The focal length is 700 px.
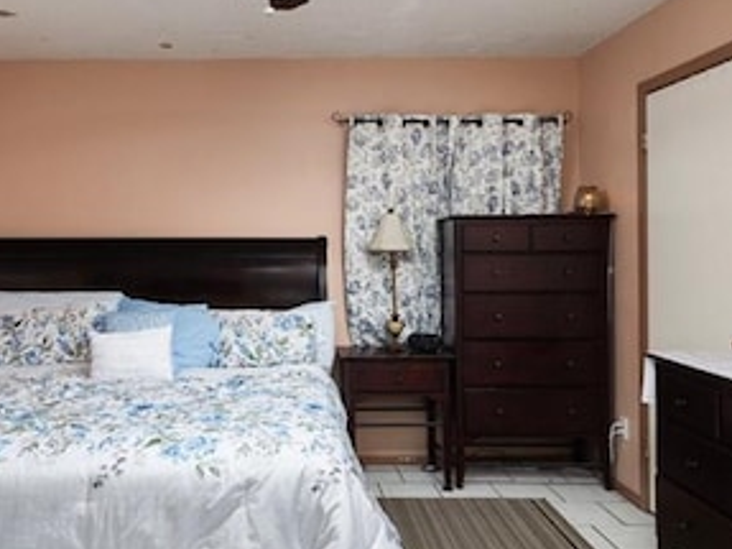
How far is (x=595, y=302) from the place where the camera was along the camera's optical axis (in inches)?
158

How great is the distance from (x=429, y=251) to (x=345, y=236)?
0.52 m

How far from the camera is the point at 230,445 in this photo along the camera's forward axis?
2.07m

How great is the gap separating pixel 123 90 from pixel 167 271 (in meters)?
1.16

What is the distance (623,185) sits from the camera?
3.92 meters

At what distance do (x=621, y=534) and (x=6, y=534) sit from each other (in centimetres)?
270

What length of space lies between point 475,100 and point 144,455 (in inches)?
125

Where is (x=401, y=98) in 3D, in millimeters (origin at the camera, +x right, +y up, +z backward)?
(195, 1088, -4322)

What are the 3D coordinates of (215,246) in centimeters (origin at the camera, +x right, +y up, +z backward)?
(-90, 17, -404)

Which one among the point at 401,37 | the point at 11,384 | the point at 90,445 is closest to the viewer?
the point at 90,445

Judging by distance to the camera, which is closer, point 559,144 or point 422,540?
point 422,540

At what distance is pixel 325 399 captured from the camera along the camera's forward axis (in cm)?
293

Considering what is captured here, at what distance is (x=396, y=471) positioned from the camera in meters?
4.23

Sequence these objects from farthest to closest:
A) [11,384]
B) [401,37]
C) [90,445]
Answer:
[401,37] > [11,384] > [90,445]

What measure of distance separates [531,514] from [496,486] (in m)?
0.42

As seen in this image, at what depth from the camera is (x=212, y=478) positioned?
6.40 feet

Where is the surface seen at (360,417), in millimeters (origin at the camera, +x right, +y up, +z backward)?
(-59, -864, -4334)

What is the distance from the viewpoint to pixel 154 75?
4.11m

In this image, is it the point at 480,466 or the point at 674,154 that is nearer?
the point at 674,154

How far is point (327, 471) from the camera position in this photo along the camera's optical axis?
201 centimetres

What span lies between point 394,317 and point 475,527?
129 cm

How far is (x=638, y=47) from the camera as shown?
3.71 meters
